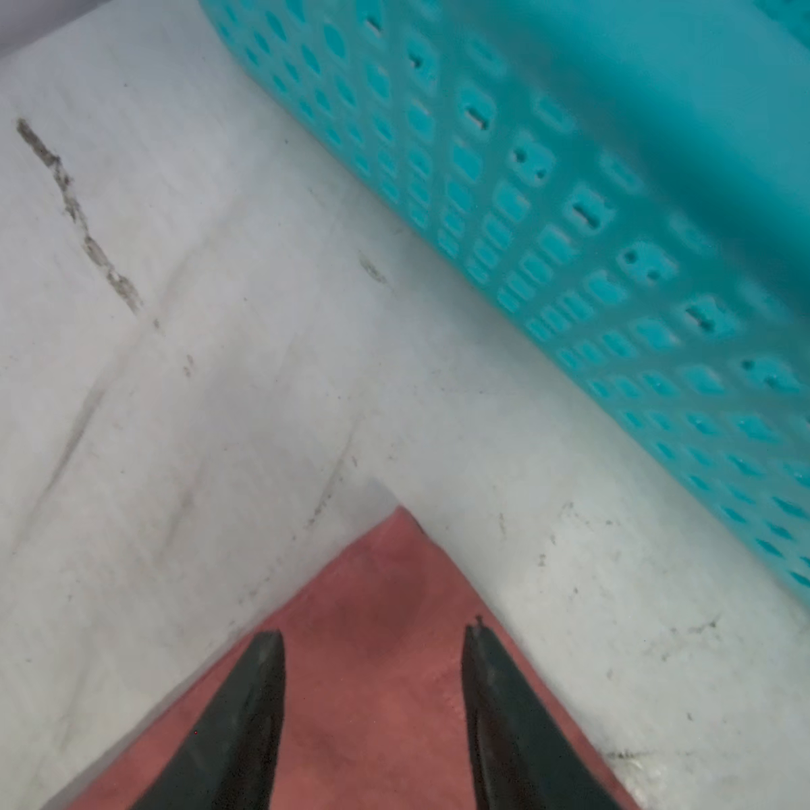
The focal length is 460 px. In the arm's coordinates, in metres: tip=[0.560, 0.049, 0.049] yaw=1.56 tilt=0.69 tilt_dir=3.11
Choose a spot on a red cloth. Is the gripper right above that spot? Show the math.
Red cloth: at (375, 738)
Spot straight below the gripper: (371, 625)
Offset right in the picture ≈ 0.001 m
Offset up in the picture ≈ -0.026 m
Picture right, in the arm's axes = (cos(yaw), sin(yaw)) = (cos(1.56), sin(1.56)) = (0.011, 1.000)
Picture up, in the arm's axes = (-sin(yaw), cos(yaw)) = (-1.000, 0.011)
Move = offset right × picture right + offset up × picture up = 0.001 × (0.011, 1.000) + (-0.026) × (-1.000, 0.011) = (0.026, 0.001) m
New position = tip + move = (0.560, 0.049) + (0.026, 0.001) = (0.586, 0.050) m
Length of the move = √(0.026² + 0.001²) = 0.026 m
Lined up (within 0.02 m)? 0.026 ≥ 0.02, so no
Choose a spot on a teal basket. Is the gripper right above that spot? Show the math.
Teal basket: at (722, 190)
Spot straight below the gripper: (371, 625)
Offset right in the picture ≈ 0.038 m
Offset up in the picture ≈ 0.062 m
Picture right, in the arm's axes = (cos(yaw), sin(yaw)) = (cos(1.56), sin(1.56)) = (0.011, 1.000)
Picture up, in the arm's axes = (-sin(yaw), cos(yaw)) = (-1.000, 0.011)
Move = offset right × picture right + offset up × picture up = 0.038 × (0.011, 1.000) + 0.062 × (-1.000, 0.011) = (-0.062, 0.039) m
New position = tip + move = (0.560, 0.049) + (-0.062, 0.039) = (0.498, 0.088) m
Length of the move = √((-0.062)² + 0.039²) = 0.073 m
Lined up (within 0.02 m)? 0.073 ≥ 0.02, so no
